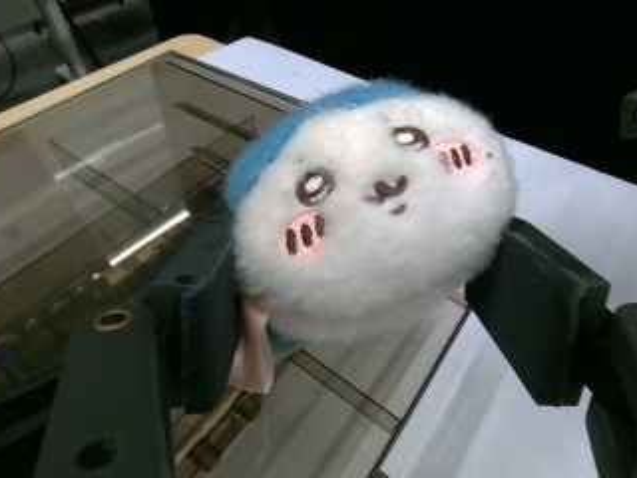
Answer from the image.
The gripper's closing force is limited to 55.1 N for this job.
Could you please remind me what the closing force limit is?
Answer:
55.1 N
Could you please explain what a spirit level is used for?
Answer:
A spirit level is used to check whether a surface is perfectly horizontal or vertical.
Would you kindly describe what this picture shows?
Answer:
A dark two-jawed gripper holds a fuzzy white and blue plush toy with an embroidered face above a see-through container and a white surface.
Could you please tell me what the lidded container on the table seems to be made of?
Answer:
It seems to be made of clear, tinted plastic.
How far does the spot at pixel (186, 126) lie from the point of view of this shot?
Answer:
about 24.7 centimetres
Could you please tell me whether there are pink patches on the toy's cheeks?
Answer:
Yes, there are.
